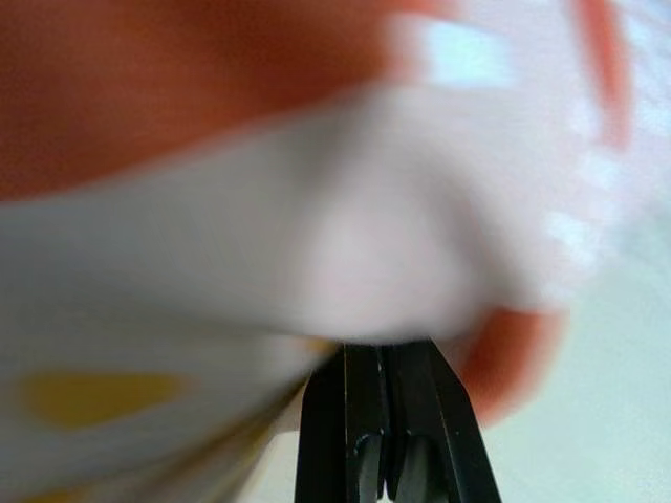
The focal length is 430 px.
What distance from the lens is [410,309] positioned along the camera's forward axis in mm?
75

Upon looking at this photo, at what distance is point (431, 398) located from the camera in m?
0.07

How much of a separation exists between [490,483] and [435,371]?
0.062ft

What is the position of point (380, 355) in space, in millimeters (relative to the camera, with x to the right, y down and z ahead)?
(8, 19, 76)

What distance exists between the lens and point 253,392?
7.7 cm

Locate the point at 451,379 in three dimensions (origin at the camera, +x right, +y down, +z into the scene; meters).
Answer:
(0.020, 0.023, 0.074)

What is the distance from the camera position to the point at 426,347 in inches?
3.00

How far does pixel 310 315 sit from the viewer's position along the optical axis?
0.07m

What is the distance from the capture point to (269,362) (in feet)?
0.25

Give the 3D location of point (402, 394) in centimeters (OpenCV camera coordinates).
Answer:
(1.1, 2.5, 7.1)

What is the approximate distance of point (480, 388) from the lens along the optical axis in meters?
0.09

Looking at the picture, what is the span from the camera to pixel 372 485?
0.227ft

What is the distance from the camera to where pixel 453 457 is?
0.06 metres
